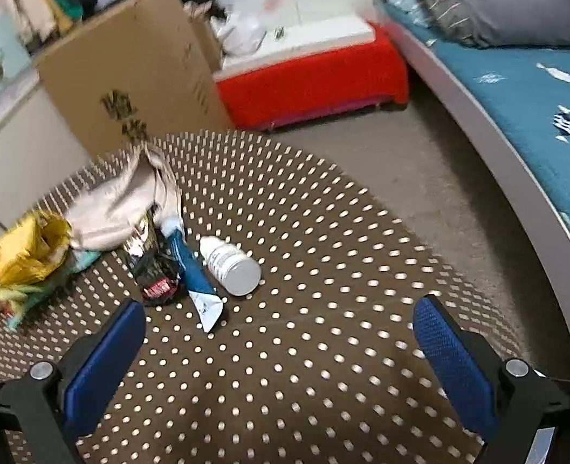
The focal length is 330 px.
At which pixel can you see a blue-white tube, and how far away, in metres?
(194, 278), 0.212 metres

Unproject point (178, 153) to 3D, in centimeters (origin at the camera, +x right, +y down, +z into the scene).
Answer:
(-11.2, -8.2, 33.1)

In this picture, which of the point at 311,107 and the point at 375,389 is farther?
the point at 311,107

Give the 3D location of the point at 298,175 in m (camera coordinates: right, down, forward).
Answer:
(0.011, -0.045, 0.265)

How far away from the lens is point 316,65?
1197mm

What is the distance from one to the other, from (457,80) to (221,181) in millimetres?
847

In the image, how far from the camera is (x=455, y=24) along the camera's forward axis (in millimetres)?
787

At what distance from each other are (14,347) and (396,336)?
1.095ft

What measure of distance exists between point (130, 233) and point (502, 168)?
0.795 m

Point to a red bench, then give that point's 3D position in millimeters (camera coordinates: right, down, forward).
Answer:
[310, 83], at (108, -601, 1262)

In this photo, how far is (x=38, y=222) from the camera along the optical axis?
0.220 metres

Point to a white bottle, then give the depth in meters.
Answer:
(232, 264), 0.196 meters

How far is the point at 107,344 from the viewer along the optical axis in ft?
0.271

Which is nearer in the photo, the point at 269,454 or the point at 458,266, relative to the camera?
the point at 269,454

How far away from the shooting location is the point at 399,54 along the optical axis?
1183mm

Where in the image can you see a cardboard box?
(138, 73)

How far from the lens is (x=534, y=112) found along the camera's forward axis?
0.610 m

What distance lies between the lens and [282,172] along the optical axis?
0.272 metres

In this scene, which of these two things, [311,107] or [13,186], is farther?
[311,107]

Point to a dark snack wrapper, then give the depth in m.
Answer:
[157,275], 0.221 m

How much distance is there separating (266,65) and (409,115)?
0.668 meters

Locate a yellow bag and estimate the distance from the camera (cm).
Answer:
(27, 246), 20.7 cm

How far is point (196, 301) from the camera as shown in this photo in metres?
0.208
